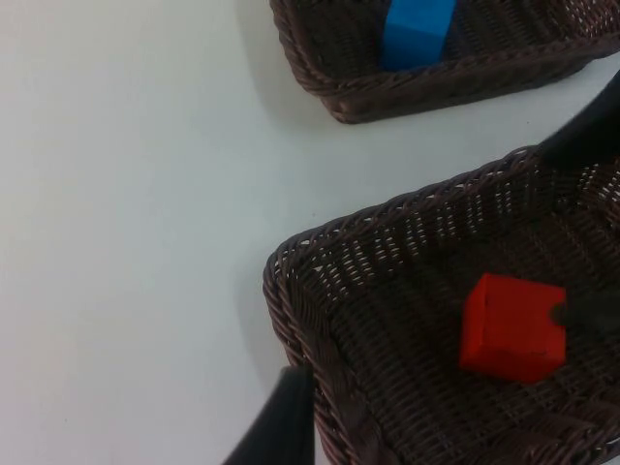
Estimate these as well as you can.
What distance is the blue cube at pixel <418, 31> from the camera at?
A) 0.149 metres B) 0.084 metres C) 0.471 metres D) 0.265 metres
C
Estimate how far from the lens the spot at pixel <267, 130> is.
A) 0.847 metres B) 2.349 metres C) 1.411 metres D) 0.509 metres
D
Kindly provide the distance between the blue cube at pixel <418, 31> and the spot at pixel <329, 249>.
A) 0.201 metres B) 0.111 metres
A
So how far is the spot at pixel <1, 437> from the spot at pixel <404, 449>?
A) 0.258 metres B) 0.493 metres C) 0.070 metres D) 0.135 metres
A
What's the range from the camera to the spot at pixel <167, 422>?
A) 0.796 metres B) 0.390 metres
B
The spot at pixel <395, 278> to the spot at pixel <267, 130>, how far?
A) 0.298 metres B) 0.176 metres
B
